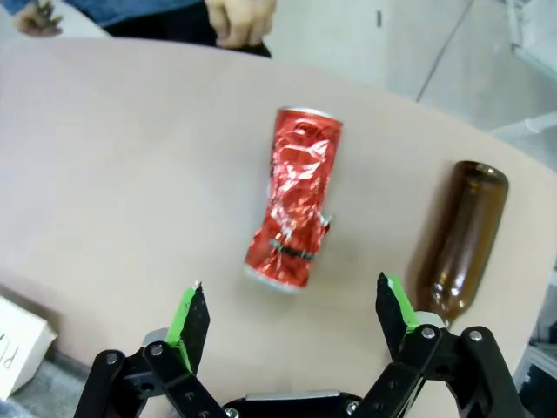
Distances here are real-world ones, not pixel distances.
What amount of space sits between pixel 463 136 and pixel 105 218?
34.0cm

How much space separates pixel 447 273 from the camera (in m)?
0.219

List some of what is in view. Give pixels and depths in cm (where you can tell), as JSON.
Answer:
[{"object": "smooth brown glass bottle", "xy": [461, 236]}, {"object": "red can", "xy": [293, 210], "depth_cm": 22.1}]

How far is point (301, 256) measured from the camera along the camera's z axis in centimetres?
22.3

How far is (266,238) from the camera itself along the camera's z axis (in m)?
0.227

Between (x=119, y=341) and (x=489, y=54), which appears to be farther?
(x=489, y=54)

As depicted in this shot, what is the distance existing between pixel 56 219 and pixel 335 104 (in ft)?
0.960

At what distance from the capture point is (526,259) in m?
0.251

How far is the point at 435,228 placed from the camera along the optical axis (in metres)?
0.254

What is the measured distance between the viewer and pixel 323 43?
1.119 metres

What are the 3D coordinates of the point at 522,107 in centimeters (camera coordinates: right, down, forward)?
(110.1, -48.4, 107.6)

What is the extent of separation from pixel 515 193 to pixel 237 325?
293 mm

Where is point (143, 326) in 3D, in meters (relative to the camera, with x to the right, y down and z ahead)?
(-0.128, 0.105, 0.269)

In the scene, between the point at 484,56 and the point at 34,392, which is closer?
the point at 34,392

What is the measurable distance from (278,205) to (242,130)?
0.081 m

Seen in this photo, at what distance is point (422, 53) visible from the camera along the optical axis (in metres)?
1.098

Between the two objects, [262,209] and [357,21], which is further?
[357,21]

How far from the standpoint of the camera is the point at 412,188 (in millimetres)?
255
